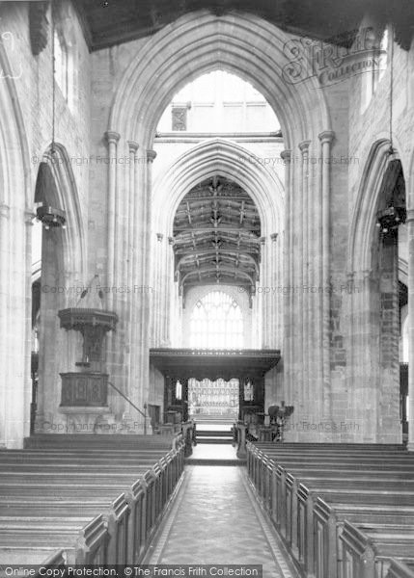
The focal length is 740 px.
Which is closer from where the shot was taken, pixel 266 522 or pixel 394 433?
pixel 266 522

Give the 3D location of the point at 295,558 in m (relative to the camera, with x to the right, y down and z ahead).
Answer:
(0.80, 2.43, 6.66)

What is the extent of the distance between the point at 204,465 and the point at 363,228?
6.94m

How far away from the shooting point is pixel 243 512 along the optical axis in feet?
32.2

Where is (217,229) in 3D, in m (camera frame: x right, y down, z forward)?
(0.53, -2.95, 36.66)

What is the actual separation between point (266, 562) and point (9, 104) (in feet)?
28.5

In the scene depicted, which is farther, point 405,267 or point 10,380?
point 405,267

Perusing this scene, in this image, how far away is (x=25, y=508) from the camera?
512 cm

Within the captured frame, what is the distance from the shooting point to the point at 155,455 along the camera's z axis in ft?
34.6

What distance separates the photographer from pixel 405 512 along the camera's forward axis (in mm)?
5215

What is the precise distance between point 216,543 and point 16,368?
238 inches

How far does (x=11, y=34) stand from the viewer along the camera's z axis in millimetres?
12086

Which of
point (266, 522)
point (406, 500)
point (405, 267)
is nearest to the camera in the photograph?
point (406, 500)

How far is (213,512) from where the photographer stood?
972cm

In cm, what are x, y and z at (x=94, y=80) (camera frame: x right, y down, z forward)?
(-295, -545, 1927)

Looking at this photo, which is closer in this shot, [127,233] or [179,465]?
[179,465]

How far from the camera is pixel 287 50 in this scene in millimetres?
19469

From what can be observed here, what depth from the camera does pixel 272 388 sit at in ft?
88.3

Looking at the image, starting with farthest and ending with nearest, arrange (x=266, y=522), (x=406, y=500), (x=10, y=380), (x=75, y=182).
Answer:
(x=75, y=182) > (x=10, y=380) > (x=266, y=522) > (x=406, y=500)

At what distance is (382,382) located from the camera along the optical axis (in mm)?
17703

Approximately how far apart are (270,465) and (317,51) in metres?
13.2

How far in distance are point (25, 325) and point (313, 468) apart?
237 inches

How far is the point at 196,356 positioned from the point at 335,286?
762 centimetres
